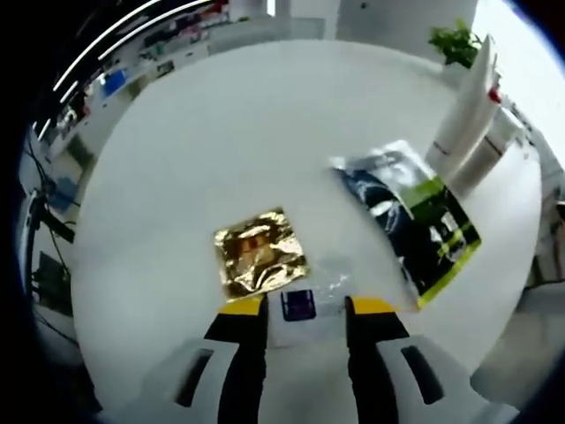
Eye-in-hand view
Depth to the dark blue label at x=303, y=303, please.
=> about 12.3 cm
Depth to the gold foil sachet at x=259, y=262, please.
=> about 13.7 cm
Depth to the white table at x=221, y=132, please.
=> about 21.3 cm
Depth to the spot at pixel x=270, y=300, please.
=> about 12.4 cm
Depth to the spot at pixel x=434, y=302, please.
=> about 11.7 cm
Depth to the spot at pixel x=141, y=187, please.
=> about 17.5 cm
